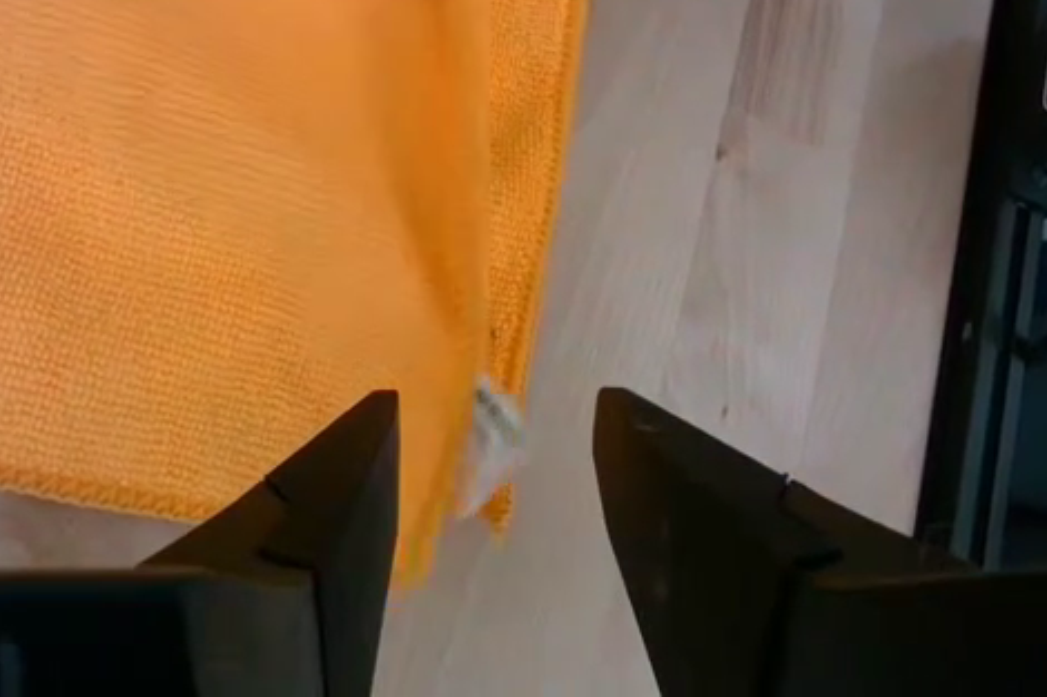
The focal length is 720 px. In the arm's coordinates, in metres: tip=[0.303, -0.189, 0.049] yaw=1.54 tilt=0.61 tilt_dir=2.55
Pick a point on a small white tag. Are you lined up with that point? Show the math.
Small white tag: at (484, 430)
Going straight down, the gripper lands at: (386, 424)
Gap right in the image ≈ 0.022 m
Gap up in the image ≈ -0.002 m
Image right, in the arm's axes = (cos(yaw), sin(yaw)) = (cos(1.54), sin(1.54)) = (0.031, 1.000)
Image up, in the arm's axes = (-sin(yaw), cos(yaw)) = (-1.000, 0.031)
Move = gap right × image right + gap up × image up = 0.022 × (0.031, 1.000) + (-0.002) × (-1.000, 0.031) = (0.003, 0.022) m
Goal = tip + move = (0.303, -0.189) + (0.003, 0.022) = (0.306, -0.167) m
Length of the move = √(0.003² + 0.022²) = 0.022 m
Lined up (within 0.02 m)? 0.022 ≥ 0.02, so no
